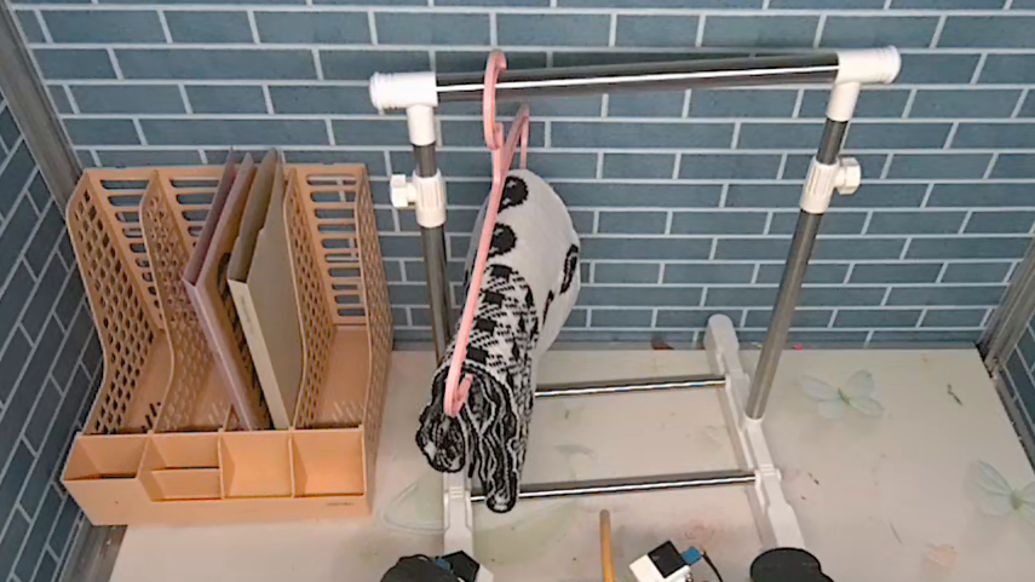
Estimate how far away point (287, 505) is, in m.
1.02
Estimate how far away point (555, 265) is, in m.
0.94
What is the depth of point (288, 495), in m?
1.02
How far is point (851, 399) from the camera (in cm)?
118.4
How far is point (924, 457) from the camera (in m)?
1.13
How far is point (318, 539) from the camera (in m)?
1.04
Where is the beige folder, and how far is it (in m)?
(265, 295), 0.894 m
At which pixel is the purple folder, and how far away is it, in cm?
(223, 317), 91.9 cm
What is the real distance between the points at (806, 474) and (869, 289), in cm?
28.8
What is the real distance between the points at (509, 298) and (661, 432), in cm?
38.6
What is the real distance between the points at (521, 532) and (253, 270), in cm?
41.8
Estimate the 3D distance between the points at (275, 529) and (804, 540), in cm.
60.5
